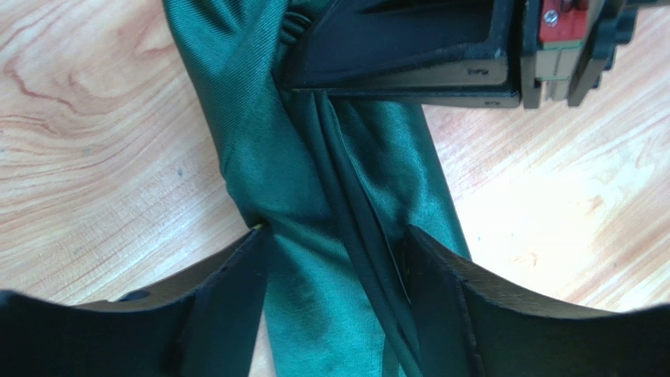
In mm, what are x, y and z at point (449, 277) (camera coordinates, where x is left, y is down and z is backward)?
(-30, 23, -91)

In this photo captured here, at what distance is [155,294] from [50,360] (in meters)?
0.034

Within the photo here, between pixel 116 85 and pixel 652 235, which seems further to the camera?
pixel 652 235

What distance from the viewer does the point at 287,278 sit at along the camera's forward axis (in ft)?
0.519

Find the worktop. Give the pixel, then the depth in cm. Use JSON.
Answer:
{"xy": [94, 157], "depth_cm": 13.5}

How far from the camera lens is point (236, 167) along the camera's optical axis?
14.3 centimetres

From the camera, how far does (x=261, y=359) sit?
0.169m

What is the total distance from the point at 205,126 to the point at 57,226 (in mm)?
73

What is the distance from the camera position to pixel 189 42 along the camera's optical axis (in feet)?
0.423

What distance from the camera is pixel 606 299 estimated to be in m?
0.208

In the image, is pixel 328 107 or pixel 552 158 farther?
pixel 552 158

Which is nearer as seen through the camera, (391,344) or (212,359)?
(212,359)

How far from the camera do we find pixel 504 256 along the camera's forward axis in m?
0.186

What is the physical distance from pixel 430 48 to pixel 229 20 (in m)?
0.083

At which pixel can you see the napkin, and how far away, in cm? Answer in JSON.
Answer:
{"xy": [259, 118], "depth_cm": 14.1}

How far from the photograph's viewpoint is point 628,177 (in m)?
0.191

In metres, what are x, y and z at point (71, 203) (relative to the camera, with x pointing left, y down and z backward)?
(0.109, 0.005, -0.137)

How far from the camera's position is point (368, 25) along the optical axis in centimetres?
10.7

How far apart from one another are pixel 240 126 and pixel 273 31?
0.127 feet
